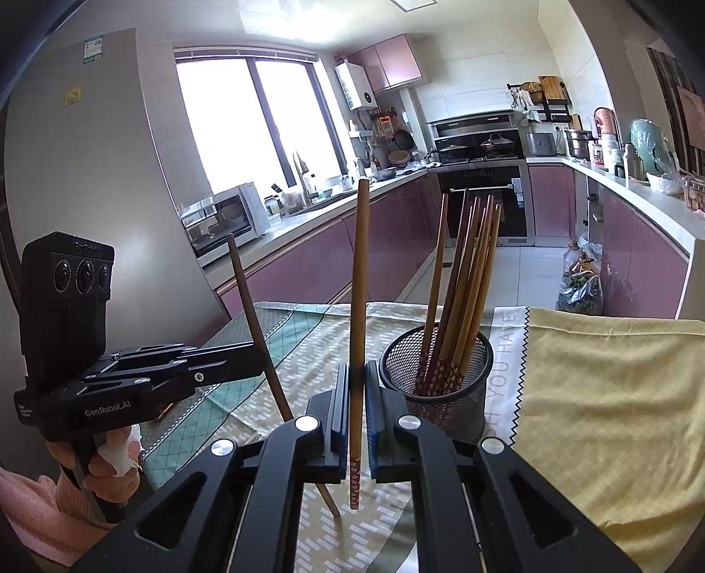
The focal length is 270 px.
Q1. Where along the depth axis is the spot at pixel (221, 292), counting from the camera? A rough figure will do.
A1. ~80 centimeters

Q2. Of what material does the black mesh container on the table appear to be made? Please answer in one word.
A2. Metal

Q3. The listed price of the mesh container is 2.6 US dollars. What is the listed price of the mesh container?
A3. 2.6 US dollars

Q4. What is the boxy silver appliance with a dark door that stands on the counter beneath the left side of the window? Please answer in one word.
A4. Microwave

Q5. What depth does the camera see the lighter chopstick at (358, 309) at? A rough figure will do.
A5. ~11 centimeters

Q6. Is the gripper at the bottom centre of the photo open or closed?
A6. The gripper is closed around a thin stick.

